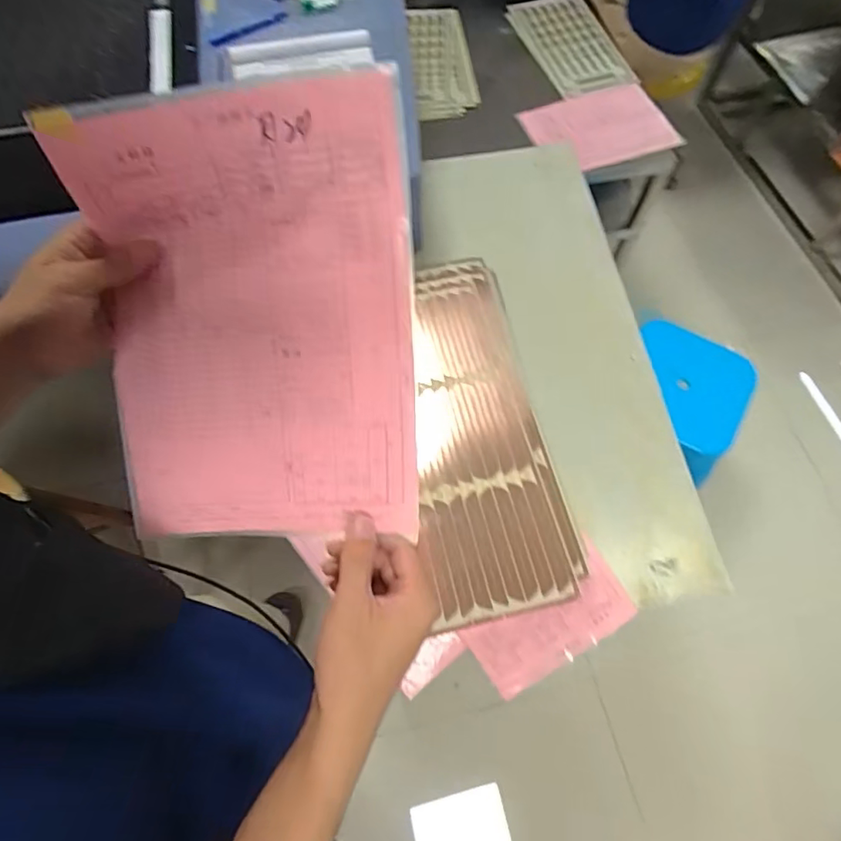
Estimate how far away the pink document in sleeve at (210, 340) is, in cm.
36.9
